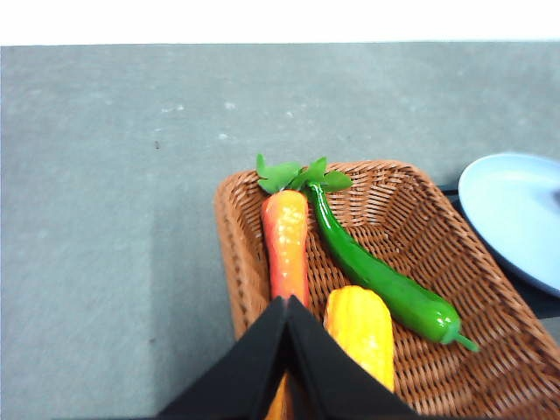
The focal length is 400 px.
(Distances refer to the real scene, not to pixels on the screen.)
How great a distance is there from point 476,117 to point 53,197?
0.544m

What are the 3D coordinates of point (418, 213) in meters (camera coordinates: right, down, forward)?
(0.114, 0.004, 0.356)

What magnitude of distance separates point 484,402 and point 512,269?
128mm

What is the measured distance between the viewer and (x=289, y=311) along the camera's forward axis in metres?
0.111

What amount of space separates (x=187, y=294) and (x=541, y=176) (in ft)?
1.358

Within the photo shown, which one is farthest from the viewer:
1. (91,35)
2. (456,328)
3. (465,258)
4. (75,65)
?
(91,35)

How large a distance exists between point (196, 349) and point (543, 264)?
0.326m

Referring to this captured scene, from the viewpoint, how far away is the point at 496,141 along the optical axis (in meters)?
0.533

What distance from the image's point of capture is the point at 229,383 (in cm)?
7.6

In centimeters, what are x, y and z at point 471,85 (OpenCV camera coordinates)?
(29.0, -20.1, 64.6)

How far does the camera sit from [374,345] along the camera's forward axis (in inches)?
9.73

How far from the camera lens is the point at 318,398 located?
7.2 cm

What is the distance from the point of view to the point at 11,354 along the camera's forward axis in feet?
0.916

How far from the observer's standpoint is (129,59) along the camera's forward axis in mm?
612

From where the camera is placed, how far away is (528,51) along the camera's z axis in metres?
0.772

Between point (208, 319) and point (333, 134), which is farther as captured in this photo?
point (333, 134)

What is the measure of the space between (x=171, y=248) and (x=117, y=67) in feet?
1.204

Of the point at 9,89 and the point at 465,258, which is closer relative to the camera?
the point at 465,258

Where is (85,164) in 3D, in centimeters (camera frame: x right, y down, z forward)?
(-22.1, -4.9, 42.9)

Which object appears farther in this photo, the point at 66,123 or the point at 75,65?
the point at 75,65

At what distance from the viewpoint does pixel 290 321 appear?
0.346ft

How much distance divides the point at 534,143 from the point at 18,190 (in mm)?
615

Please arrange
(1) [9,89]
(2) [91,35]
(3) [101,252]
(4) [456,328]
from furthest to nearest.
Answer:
(2) [91,35] → (1) [9,89] → (3) [101,252] → (4) [456,328]
